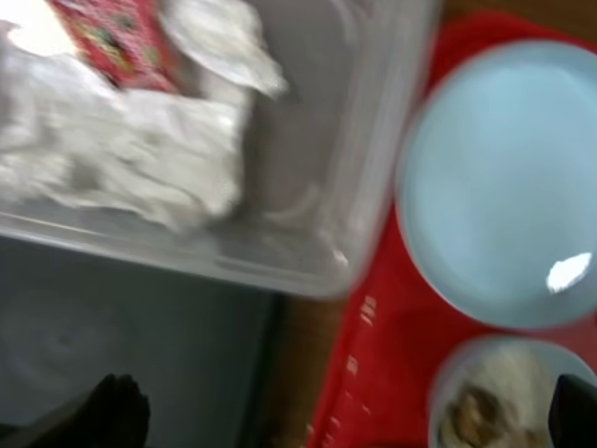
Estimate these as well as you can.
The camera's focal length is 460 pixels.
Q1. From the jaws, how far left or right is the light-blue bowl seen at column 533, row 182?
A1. 12.7 cm to the right

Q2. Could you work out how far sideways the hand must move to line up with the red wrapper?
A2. 12.9 cm to the left

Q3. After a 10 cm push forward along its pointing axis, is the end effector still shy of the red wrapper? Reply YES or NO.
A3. YES

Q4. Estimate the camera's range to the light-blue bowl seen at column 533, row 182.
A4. 31.6 cm

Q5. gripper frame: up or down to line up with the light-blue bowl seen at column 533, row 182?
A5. down

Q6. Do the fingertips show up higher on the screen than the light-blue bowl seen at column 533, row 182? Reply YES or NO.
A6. NO

